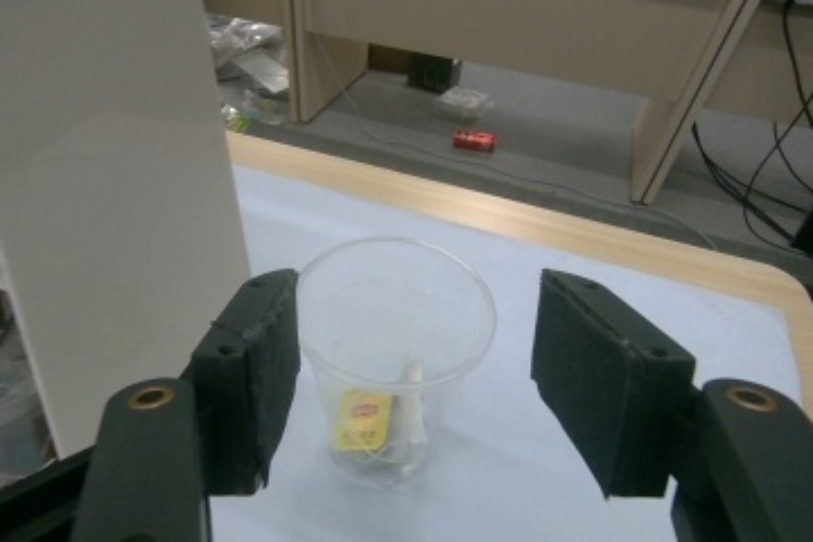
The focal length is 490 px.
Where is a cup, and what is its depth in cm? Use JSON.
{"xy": [394, 301], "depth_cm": 19.9}
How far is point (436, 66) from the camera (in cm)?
194.3
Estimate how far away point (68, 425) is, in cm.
14.8
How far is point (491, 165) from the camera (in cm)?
161.0
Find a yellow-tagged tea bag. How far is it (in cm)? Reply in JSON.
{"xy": [360, 432], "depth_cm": 18.5}
